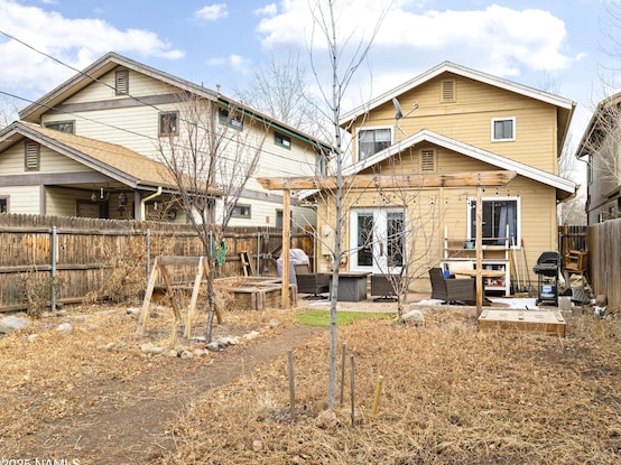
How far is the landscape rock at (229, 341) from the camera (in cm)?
671.1
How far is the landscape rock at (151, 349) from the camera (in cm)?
613.3
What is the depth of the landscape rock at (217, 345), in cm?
637.9
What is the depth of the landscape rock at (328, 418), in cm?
361.7
